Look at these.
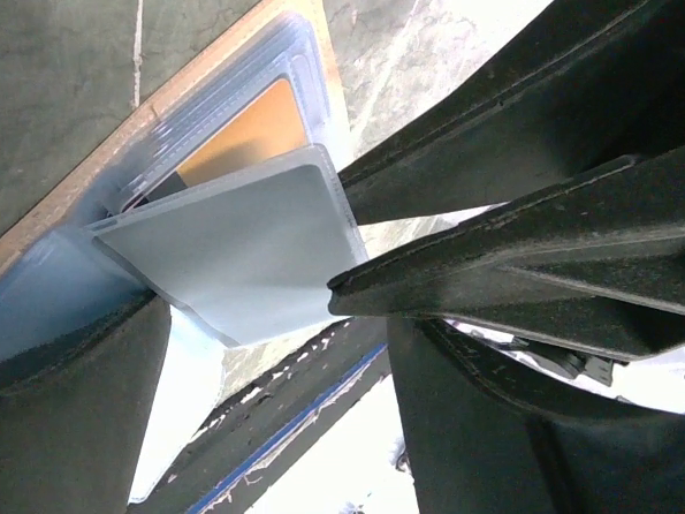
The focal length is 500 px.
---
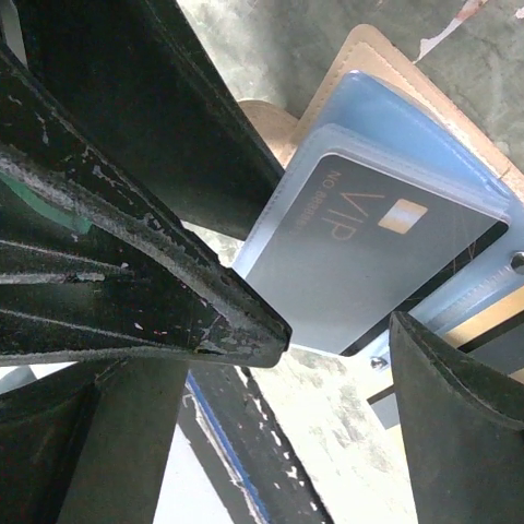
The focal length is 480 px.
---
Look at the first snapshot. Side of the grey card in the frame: left.
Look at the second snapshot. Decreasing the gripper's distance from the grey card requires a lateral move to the right.
